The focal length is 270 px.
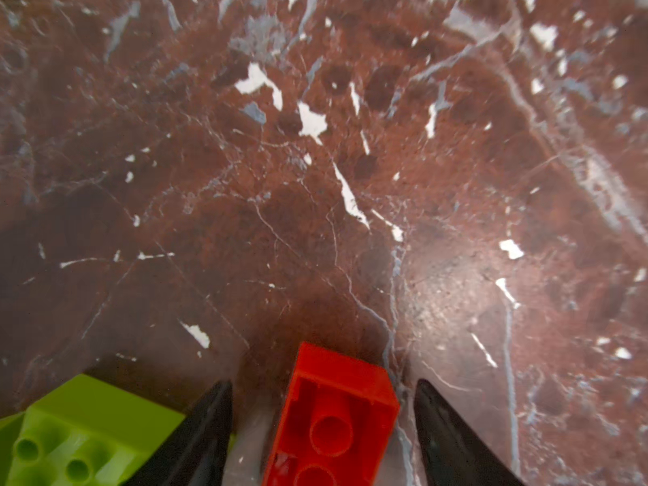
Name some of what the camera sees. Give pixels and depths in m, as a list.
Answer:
- worktop (314, 211): 0.097 m

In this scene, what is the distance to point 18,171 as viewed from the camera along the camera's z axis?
0.10m

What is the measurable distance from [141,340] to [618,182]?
17.9 centimetres

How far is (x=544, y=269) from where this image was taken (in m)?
0.10

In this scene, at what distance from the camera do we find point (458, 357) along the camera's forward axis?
101 millimetres

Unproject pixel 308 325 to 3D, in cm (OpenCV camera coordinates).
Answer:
(-0.6, 2.8, 10.1)

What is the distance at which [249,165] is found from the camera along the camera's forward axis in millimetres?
96

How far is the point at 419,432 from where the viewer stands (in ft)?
0.29

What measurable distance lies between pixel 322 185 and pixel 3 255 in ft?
0.40

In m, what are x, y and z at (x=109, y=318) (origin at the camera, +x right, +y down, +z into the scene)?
(-0.081, 0.026, 0.102)

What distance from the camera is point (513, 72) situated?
3.63 inches

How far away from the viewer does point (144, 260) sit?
0.10m

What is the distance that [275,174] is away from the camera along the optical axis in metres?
0.10

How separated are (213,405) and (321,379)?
0.03 m

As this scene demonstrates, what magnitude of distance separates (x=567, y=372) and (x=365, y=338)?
0.07 m
